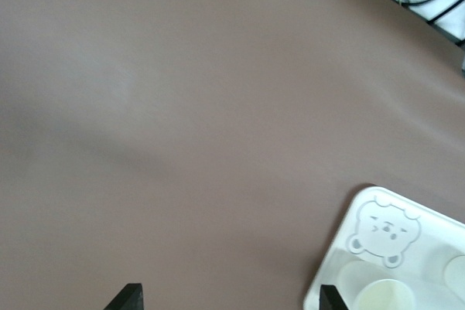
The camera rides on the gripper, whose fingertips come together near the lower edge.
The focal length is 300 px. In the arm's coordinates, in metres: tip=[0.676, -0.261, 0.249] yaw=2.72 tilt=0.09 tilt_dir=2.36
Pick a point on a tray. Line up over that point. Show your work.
Tray: pixel (438, 229)
Where the gripper would land: (226, 211)
Error right in the image ≈ 0.311 m
Error up in the image ≈ -0.040 m
Image right, in the arm's axes = (cos(yaw), sin(yaw)) = (cos(2.72), sin(2.72)) = (-0.912, 0.409)
Image up, in the arm's axes = (-sin(yaw), cos(yaw)) = (-0.409, -0.912)
Move = error right * image right + error up * image up = 0.311 * (-0.912, 0.409) + (-0.040) * (-0.409, -0.912) = (-0.267, 0.164) m
Target = tip + move = (0.676, -0.261) + (-0.267, 0.164) = (0.409, -0.097) m
Length of the move = sqrt((-0.267)^2 + 0.164^2) = 0.313 m
Lined up to begin with (within 0.02 m)? 0.313 >= 0.02, so no
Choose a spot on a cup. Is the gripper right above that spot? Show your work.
Cup: pixel (384, 304)
Where the gripper would land: (226, 211)
Error right in the image ≈ 0.195 m
Error up in the image ≈ -0.115 m
Image right, in the arm's axes = (cos(yaw), sin(yaw)) = (cos(2.72), sin(2.72)) = (-0.912, 0.409)
Image up, in the arm's axes = (-sin(yaw), cos(yaw)) = (-0.409, -0.912)
Move = error right * image right + error up * image up = 0.195 * (-0.912, 0.409) + (-0.115) * (-0.409, -0.912) = (-0.131, 0.185) m
Target = tip + move = (0.676, -0.261) + (-0.131, 0.185) = (0.545, -0.076) m
Length of the move = sqrt((-0.131)^2 + 0.185^2) = 0.227 m
Lined up (within 0.02 m)? 0.227 >= 0.02, so no
